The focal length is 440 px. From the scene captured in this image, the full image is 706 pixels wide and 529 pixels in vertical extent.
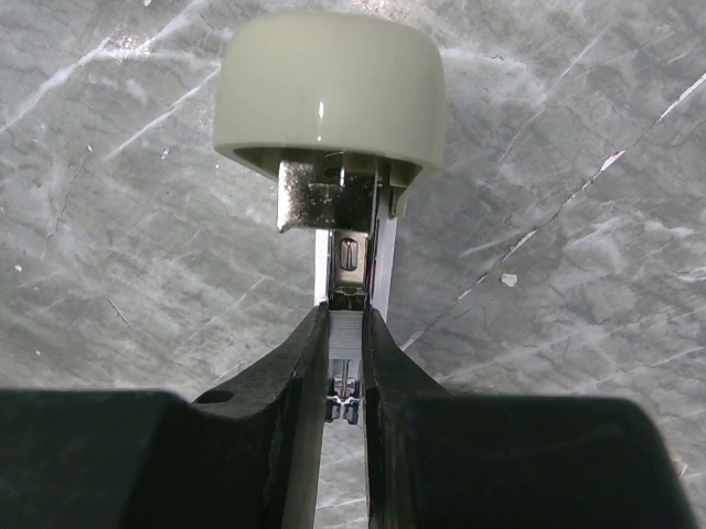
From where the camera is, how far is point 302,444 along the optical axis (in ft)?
0.269

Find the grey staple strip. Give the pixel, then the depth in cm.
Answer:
(344, 351), 15.1 cm

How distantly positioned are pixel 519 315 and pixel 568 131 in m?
0.075

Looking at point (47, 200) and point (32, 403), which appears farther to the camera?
point (47, 200)

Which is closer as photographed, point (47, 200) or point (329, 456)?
point (47, 200)

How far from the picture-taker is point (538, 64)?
0.144 m

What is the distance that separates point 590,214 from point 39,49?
20.8 centimetres

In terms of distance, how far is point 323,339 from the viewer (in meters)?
0.117

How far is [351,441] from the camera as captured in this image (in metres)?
0.215

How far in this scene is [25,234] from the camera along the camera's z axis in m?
0.180

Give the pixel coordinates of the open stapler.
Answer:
[331, 89]

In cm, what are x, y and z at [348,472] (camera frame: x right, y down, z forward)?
(-0.7, 10.8, 22.3)

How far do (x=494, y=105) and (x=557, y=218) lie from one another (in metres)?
0.049

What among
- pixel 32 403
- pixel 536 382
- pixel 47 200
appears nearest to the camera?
pixel 32 403

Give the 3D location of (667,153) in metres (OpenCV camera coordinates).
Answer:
(0.109, -0.039, 0.153)

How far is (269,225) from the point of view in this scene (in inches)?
6.78

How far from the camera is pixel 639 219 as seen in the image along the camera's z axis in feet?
0.534

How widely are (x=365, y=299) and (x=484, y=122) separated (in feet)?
0.245

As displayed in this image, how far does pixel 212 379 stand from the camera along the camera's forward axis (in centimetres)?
20.4
